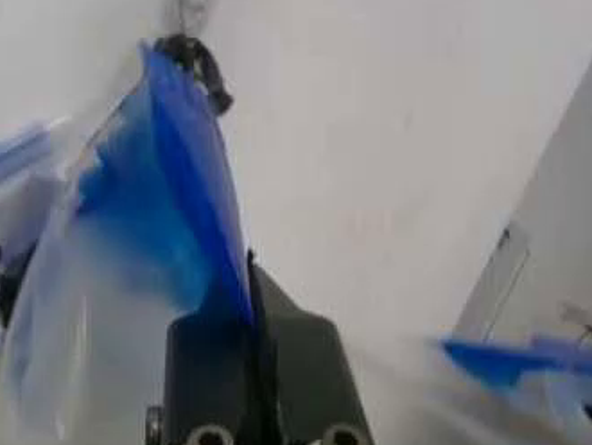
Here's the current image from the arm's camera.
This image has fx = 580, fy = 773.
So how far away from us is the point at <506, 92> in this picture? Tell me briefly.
About 68.2cm.
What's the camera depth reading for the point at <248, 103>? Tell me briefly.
Estimated at 47.5cm.
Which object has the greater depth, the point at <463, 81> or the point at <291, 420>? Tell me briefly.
That would be the point at <463, 81>.
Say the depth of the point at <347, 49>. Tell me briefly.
It's about 52.3cm away.
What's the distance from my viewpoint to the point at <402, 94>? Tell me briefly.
The depth is 58.3cm.
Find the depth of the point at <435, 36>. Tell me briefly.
Roughly 58.7cm.
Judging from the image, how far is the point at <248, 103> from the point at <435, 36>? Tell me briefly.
Best guess: 20.7cm.
